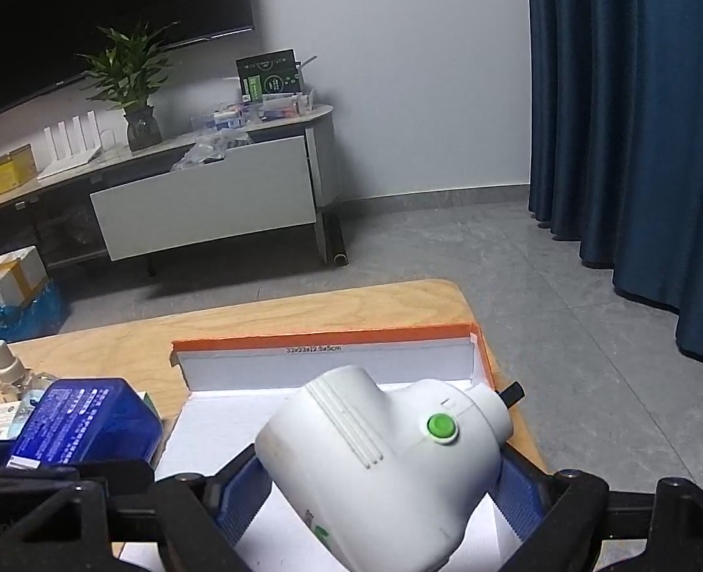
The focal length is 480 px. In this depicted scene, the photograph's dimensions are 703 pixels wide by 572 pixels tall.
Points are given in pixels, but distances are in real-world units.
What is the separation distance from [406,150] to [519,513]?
5.314ft

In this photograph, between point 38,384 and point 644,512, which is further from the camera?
point 38,384

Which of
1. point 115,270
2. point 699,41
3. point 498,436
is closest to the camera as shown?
point 498,436

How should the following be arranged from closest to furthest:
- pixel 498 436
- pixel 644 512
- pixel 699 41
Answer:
1. pixel 644 512
2. pixel 498 436
3. pixel 699 41

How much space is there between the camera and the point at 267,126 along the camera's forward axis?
121.5cm

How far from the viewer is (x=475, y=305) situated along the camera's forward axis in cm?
115.9

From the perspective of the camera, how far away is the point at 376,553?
89 mm

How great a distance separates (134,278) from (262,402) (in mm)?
1391

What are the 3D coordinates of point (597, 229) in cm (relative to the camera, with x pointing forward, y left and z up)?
(119.3, -67.1, 17.0)

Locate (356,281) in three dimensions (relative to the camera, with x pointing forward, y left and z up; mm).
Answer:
(1325, -15, 12)

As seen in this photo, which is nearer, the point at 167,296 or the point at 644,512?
the point at 644,512

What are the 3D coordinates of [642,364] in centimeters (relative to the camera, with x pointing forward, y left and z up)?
(87.2, -61.5, -15.2)

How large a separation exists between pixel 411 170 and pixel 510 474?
5.335 ft

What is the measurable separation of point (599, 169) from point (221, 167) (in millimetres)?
970

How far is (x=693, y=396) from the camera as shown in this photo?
759 millimetres

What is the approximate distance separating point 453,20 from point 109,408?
158.7cm

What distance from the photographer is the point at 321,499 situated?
96 mm

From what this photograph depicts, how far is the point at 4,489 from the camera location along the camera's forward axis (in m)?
0.083

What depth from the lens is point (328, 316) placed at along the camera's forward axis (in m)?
0.447

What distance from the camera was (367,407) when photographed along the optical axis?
0.105m

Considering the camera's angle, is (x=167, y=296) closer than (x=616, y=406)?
No

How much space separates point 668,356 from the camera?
2.879 feet

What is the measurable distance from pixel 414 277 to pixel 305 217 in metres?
0.339
